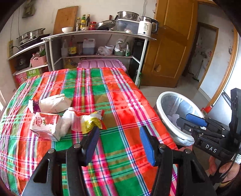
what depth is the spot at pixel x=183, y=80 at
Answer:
2007mm
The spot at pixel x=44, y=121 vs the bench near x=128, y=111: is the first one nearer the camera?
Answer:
yes
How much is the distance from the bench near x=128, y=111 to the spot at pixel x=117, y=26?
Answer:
1139mm
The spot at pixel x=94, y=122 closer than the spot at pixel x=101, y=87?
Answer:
yes
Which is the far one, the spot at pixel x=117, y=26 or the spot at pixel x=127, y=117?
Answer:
the spot at pixel x=117, y=26
